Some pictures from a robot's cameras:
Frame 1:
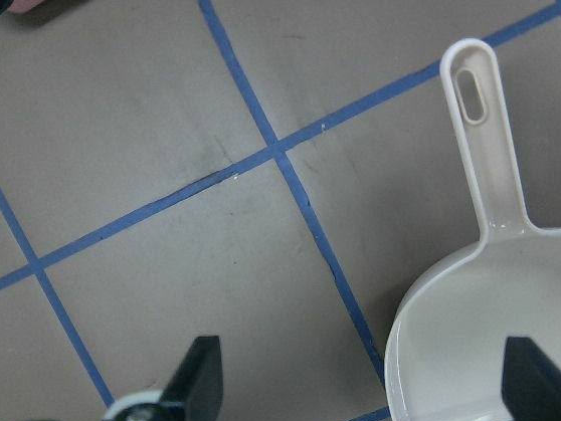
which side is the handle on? Right
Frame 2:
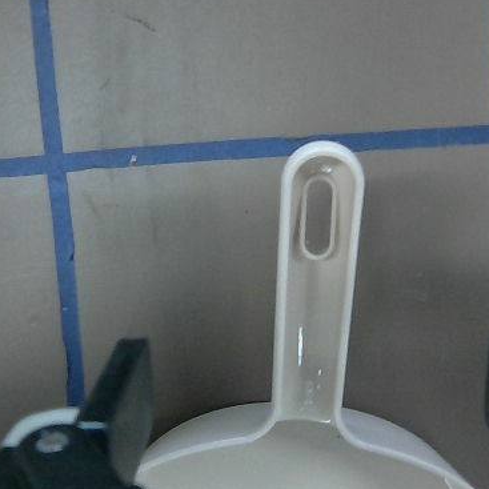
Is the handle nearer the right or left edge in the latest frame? Right
